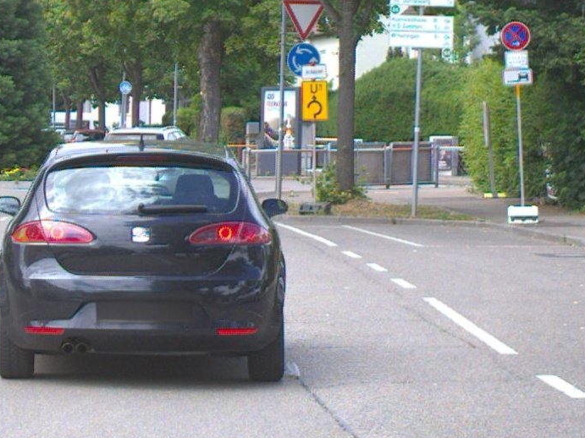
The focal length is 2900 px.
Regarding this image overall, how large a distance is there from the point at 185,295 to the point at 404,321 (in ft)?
22.4

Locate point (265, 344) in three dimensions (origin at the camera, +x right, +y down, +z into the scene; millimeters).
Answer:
(-154, 707, 16496)

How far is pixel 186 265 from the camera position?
16.4 m

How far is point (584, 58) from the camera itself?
45953mm

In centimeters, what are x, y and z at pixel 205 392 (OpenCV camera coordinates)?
(-51, 101, 1699)

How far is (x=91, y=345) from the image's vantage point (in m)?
16.5

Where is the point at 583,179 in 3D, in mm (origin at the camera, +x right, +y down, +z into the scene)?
(4769, -643, 48096)

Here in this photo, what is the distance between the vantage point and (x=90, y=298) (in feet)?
53.6

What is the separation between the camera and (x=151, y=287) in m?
16.3

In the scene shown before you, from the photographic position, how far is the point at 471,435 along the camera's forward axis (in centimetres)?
1467

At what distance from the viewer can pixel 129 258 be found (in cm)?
1634

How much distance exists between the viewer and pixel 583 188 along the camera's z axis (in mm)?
49412

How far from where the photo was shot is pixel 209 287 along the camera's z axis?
53.7ft

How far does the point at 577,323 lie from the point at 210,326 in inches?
290
